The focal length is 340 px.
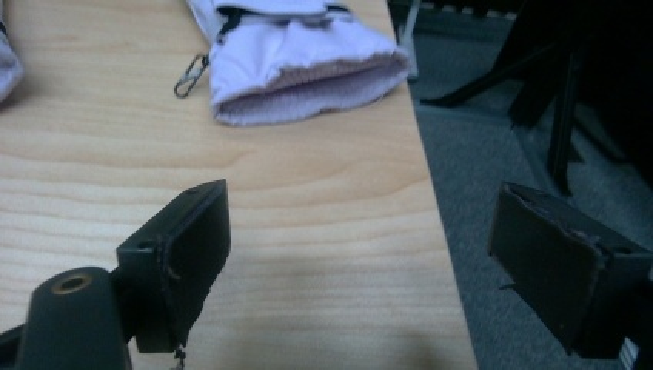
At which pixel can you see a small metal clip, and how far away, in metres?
(185, 76), 0.206 metres

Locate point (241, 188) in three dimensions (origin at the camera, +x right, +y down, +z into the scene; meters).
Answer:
(-0.039, 0.002, 0.153)

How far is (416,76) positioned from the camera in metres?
1.34

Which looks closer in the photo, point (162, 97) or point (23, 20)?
point (162, 97)

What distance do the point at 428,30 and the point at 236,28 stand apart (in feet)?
5.67

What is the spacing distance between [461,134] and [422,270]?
1.11 m

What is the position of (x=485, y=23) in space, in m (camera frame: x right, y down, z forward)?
(0.876, -0.880, 1.821)

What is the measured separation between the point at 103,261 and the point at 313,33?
15.6 centimetres

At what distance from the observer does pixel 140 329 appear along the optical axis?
6.6 centimetres

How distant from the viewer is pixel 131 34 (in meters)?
0.24

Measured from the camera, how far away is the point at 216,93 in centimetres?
16.8

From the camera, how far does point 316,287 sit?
0.12 meters

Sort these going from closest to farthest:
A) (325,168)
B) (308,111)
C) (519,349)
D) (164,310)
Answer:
(164,310) < (325,168) < (308,111) < (519,349)

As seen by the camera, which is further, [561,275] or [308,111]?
[308,111]

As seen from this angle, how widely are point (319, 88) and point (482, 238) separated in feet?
2.71

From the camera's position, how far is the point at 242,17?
190 mm

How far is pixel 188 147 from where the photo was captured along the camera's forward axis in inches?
6.63

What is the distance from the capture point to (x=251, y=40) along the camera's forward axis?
0.598 feet
